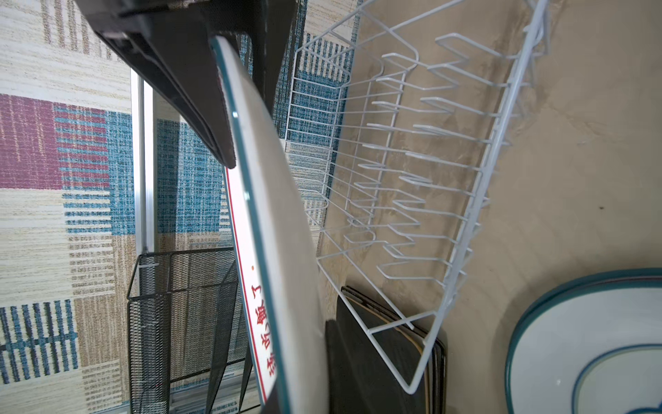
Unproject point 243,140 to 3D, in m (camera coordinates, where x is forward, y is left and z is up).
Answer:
(0.078, 0.025, 0.019)

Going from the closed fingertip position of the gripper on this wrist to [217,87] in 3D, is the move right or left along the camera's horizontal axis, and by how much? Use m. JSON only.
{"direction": "left", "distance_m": 0.042}

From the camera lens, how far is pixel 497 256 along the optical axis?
0.24 meters

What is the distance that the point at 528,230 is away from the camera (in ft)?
0.71

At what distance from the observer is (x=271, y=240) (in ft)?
0.23

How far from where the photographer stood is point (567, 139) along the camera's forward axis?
0.640ft

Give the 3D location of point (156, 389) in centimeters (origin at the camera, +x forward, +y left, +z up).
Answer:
(40.4, 28.2, -31.0)

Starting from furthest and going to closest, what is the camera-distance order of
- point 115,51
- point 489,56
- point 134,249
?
1. point 134,249
2. point 489,56
3. point 115,51

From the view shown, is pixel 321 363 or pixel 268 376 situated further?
pixel 268 376

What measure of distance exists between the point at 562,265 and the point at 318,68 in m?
0.50

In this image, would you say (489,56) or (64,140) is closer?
(489,56)

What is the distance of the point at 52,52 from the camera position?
1.140 feet

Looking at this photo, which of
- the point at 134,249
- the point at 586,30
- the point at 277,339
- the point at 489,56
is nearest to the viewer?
the point at 277,339

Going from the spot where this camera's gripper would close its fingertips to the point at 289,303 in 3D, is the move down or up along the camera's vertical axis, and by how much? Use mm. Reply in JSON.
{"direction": "up", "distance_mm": 23}

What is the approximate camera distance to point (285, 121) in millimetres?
524

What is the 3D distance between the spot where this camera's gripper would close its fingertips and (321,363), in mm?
23

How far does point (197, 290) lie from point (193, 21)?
58.9cm

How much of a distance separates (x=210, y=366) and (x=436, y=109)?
2.483ft

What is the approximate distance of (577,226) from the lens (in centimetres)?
18.7

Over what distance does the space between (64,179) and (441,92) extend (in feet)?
2.00

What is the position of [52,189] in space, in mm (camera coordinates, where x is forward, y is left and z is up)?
(390, 449, 17)

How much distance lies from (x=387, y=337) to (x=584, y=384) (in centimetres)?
21.1

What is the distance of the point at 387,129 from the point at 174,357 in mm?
692

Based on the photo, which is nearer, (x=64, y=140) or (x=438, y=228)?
(x=438, y=228)

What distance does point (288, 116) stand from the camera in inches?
20.42

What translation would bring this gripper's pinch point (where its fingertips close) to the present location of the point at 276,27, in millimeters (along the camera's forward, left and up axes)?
(10, 18, 124)

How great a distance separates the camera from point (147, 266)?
44.3cm
